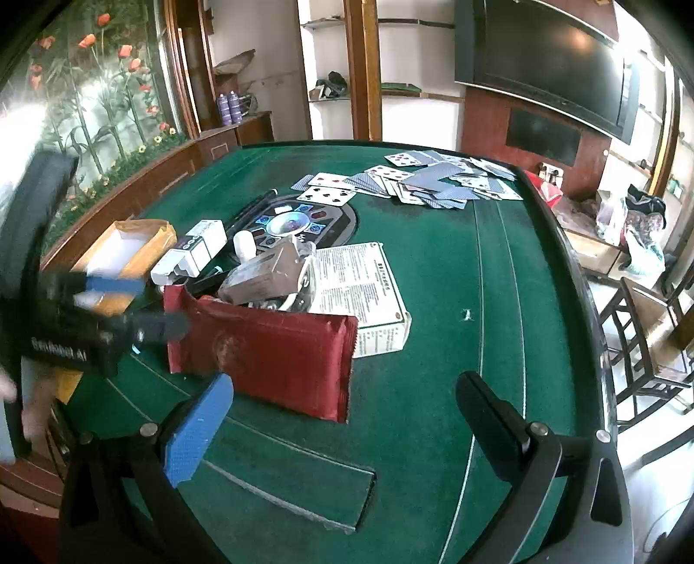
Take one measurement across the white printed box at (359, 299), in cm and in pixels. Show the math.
Actual size ≈ 7.6 cm
Edges: (307, 309), (399, 293)
Apparent size = √((399 − 307)² + (309 − 293)²) = 93 px
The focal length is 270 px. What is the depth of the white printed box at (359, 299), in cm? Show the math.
Distance = focal length × actual size / apparent size = 270 × 7.6 / 93 = 22.1 cm
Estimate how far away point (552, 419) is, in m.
0.16
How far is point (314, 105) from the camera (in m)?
1.33
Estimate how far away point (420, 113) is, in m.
1.30
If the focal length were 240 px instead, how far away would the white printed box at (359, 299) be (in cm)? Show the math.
Distance = focal length × actual size / apparent size = 240 × 7.6 / 93 = 19.6 cm
